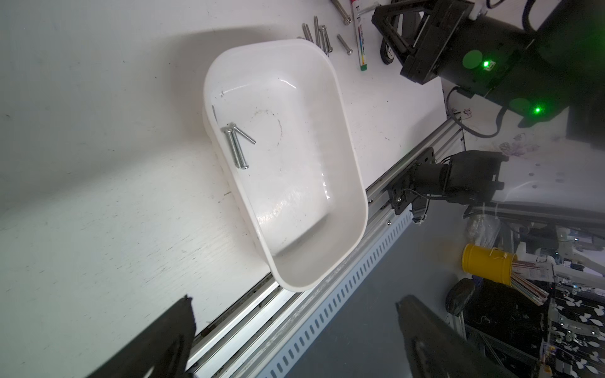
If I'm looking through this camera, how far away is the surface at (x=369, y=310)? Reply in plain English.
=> That's 41.9 centimetres.
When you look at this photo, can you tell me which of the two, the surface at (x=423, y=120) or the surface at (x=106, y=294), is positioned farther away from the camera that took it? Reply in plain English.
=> The farther one is the surface at (x=423, y=120).
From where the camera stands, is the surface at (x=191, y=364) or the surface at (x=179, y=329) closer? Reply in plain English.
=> the surface at (x=179, y=329)
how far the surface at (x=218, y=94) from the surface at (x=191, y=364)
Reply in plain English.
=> About 28.5 centimetres, straight-line.
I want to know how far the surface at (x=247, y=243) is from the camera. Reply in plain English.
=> About 26.7 centimetres from the camera.
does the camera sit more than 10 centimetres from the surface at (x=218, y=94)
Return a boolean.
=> true
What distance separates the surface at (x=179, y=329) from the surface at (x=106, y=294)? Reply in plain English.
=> About 17.3 centimetres apart.
